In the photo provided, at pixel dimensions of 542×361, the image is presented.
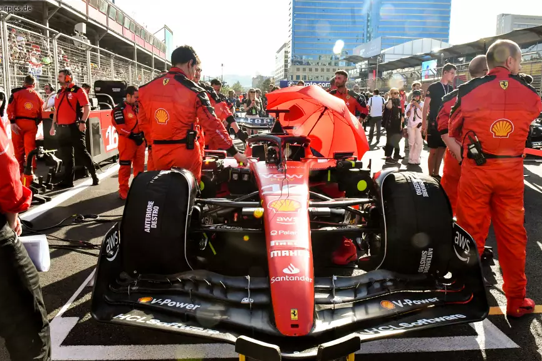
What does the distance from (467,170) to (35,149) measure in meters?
6.42

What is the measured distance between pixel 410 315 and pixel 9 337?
6.75 ft

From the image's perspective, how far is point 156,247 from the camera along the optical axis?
2896 millimetres

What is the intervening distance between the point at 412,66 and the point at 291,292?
1684 inches

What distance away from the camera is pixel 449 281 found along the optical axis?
2961 millimetres

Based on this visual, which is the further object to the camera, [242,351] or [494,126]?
[494,126]

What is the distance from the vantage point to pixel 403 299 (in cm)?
259

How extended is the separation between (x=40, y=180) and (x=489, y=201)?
6813 mm

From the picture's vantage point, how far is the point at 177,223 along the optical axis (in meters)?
2.94

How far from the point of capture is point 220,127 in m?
4.23

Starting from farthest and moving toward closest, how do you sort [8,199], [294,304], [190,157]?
[190,157], [294,304], [8,199]

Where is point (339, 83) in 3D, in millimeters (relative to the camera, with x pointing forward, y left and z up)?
(8136, -1322, 1868)

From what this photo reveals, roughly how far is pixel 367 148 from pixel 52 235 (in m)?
3.92

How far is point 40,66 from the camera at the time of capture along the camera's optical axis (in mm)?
10480

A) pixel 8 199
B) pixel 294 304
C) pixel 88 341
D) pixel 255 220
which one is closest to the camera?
pixel 8 199

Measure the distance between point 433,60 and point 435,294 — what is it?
35.2 meters

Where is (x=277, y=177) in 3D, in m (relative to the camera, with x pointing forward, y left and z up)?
(3.59, -0.06, 0.03)

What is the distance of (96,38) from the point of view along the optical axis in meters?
23.1

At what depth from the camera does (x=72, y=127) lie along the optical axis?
742 cm

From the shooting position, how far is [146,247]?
2908mm

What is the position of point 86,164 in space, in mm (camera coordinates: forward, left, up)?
(7557, 3265, 282)

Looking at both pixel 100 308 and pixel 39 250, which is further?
pixel 100 308

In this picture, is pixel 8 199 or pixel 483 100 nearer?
pixel 8 199
